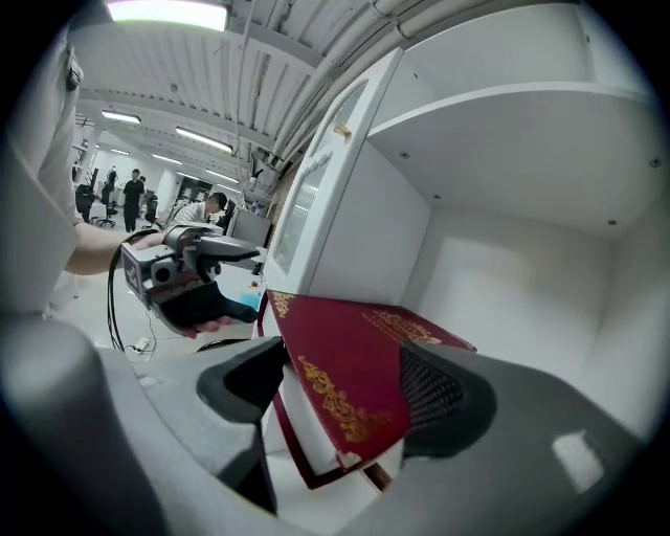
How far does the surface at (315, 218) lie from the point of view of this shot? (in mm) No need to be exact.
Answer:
about 220 millimetres
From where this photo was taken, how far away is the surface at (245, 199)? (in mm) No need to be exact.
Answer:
about 2572 millimetres
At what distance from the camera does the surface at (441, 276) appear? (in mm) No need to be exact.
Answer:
about 297 millimetres
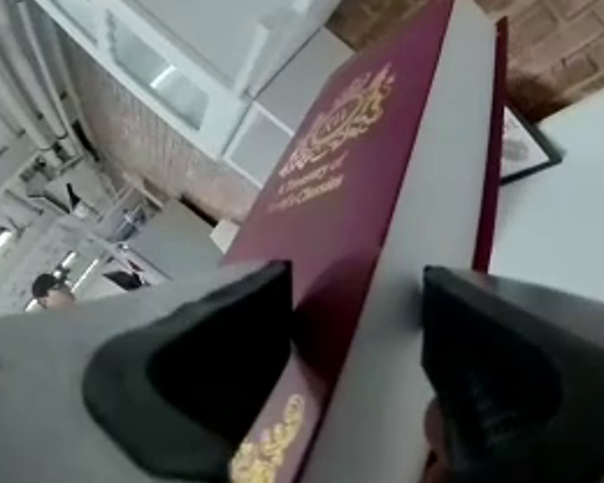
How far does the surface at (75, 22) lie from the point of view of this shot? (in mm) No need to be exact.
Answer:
about 605 millimetres
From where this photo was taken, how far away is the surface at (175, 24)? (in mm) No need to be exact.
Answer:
about 462 millimetres
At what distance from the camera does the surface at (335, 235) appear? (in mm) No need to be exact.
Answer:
about 122 millimetres
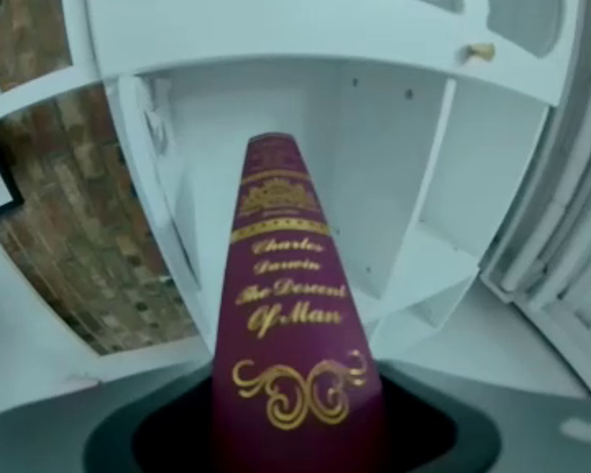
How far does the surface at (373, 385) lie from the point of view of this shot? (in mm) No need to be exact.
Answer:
about 80 millimetres
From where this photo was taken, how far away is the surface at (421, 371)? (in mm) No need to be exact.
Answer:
about 80 millimetres
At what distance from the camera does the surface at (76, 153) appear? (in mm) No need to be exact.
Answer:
about 369 millimetres
